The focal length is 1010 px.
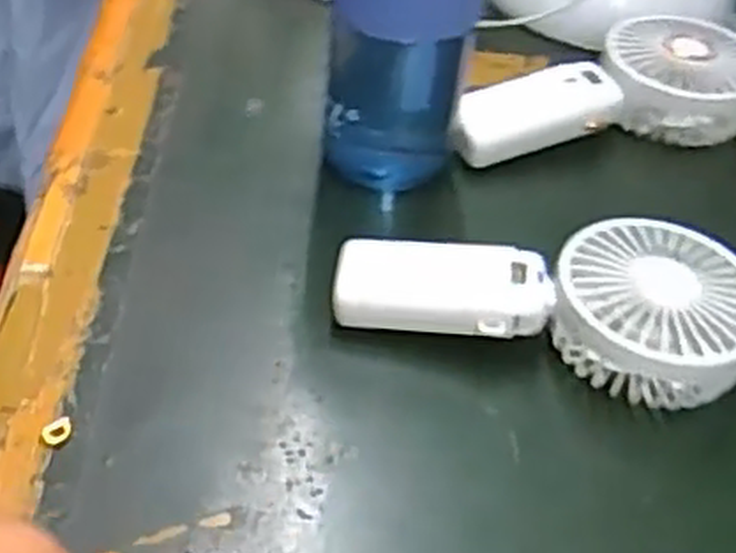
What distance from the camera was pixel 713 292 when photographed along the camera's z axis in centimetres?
46.6

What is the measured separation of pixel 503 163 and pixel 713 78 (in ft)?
0.431

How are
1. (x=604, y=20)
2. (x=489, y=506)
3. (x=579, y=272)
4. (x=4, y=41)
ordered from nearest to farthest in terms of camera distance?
(x=489, y=506) < (x=579, y=272) < (x=604, y=20) < (x=4, y=41)

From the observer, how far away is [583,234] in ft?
1.572

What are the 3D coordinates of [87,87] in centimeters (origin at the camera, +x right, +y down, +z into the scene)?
(-17.2, -11.6, 60.3)

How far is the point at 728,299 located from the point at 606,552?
0.420 ft

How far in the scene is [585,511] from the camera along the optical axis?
1.387ft

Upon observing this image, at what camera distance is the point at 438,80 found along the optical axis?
55.2 cm

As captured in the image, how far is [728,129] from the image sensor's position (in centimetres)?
61.4

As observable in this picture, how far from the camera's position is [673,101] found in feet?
1.934

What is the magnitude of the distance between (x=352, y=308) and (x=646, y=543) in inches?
6.12

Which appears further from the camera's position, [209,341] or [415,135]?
[415,135]

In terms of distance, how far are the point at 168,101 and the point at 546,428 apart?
29.2 centimetres

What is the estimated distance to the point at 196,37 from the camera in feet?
2.258

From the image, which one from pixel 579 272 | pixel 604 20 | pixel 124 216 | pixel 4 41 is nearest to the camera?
pixel 579 272

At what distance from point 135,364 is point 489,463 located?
16.2 centimetres

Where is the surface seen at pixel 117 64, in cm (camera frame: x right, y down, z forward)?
(-15.5, -13.1, 60.8)

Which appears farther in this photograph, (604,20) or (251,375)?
(604,20)

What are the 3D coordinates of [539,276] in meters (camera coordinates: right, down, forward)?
(0.076, 0.000, 0.469)

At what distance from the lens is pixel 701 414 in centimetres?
46.4

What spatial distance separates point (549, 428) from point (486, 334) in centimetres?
4.8

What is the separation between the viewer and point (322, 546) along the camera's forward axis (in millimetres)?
398
